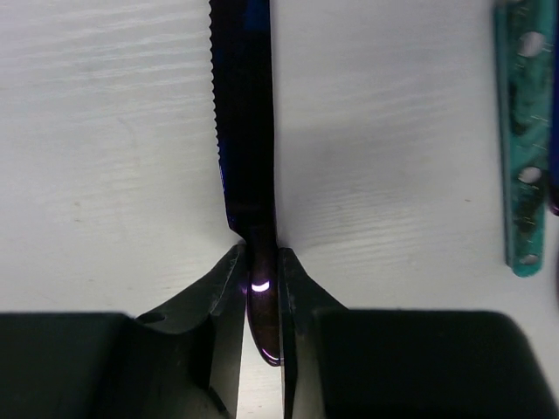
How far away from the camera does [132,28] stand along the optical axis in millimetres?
95

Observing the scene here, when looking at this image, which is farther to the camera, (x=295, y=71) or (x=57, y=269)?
(x=57, y=269)

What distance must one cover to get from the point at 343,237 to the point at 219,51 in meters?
0.085

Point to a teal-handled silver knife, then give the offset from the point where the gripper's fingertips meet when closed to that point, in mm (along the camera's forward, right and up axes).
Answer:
(524, 131), offset (-40, 86, 44)

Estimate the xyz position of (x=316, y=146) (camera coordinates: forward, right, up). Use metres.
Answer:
(0.118, 0.014, 0.024)

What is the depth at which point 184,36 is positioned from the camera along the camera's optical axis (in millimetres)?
96

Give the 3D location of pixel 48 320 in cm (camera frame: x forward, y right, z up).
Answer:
(3.3, -2.2, -1.0)

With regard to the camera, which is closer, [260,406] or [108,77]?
[108,77]

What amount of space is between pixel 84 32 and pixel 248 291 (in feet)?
0.367

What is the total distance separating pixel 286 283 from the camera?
99 millimetres

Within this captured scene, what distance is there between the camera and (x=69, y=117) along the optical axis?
0.361 feet

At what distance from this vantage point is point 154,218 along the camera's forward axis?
13.5 cm

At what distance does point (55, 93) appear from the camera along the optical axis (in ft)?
0.346

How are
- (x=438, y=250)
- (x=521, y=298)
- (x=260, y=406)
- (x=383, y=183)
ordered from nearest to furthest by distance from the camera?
(x=383, y=183) → (x=438, y=250) → (x=521, y=298) → (x=260, y=406)

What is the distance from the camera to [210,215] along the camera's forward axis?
135 millimetres

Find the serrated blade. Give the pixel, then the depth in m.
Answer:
(244, 131), 0.112 m

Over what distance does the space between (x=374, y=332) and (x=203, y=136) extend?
0.318 ft

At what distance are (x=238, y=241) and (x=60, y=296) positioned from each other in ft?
0.311

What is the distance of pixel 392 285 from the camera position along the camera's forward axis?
16.2 cm
